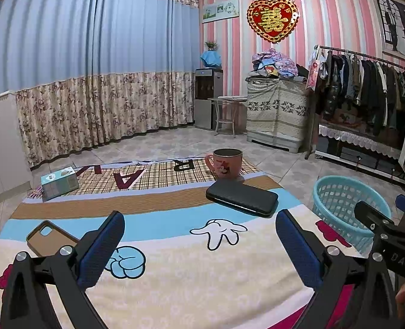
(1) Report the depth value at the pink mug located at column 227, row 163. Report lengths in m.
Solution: 0.461m
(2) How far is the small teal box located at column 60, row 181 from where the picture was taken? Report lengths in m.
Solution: 0.378m
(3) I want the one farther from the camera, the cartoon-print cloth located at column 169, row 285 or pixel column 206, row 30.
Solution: pixel column 206, row 30
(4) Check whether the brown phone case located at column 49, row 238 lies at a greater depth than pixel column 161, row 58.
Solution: no
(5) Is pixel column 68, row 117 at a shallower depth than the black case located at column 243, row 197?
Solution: no
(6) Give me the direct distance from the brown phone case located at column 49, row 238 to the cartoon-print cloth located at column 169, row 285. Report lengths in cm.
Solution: 25.3cm
